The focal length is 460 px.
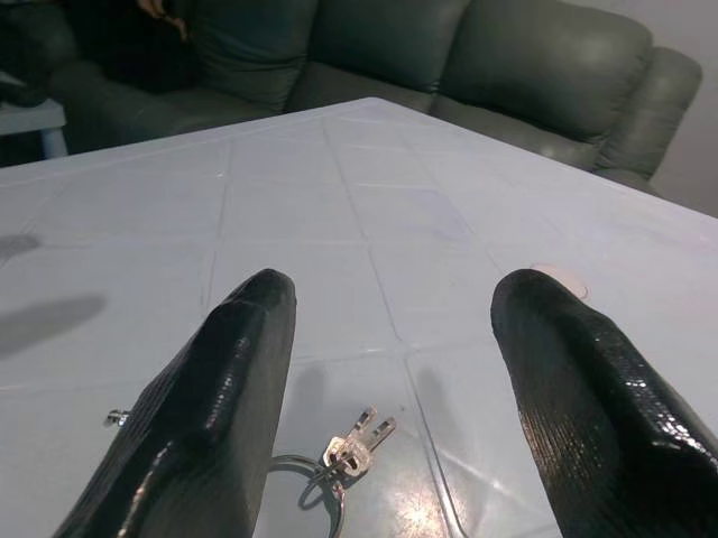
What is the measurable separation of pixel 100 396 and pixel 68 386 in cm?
1.4

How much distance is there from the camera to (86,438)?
0.571 ft

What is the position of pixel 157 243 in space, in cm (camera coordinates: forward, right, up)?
(28.9, -12.5, 1.1)

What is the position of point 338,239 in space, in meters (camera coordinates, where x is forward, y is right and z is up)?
(0.347, -0.014, 0.017)

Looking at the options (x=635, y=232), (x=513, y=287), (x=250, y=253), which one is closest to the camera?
(x=513, y=287)

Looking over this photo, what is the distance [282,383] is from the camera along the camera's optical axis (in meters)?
0.089

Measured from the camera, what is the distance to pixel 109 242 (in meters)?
0.279

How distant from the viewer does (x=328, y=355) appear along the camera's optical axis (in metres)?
0.240

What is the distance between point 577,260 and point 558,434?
14.81 inches

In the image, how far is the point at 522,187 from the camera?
553mm

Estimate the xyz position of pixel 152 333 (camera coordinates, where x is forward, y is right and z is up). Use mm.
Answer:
(225, -100, -35)

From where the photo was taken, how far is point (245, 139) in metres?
0.481

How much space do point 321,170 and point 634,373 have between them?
1.348ft

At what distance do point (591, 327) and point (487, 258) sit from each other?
31.0cm

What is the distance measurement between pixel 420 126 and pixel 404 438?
580mm

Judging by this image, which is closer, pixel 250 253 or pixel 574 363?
pixel 574 363

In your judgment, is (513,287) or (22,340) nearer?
(513,287)

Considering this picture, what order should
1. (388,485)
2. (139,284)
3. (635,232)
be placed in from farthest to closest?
(635,232), (139,284), (388,485)

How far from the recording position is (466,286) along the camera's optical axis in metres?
0.331

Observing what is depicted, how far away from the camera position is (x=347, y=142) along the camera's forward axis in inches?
21.68

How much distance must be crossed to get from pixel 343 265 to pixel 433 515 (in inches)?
6.82

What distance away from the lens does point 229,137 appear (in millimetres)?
477

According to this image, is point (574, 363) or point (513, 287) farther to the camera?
point (513, 287)
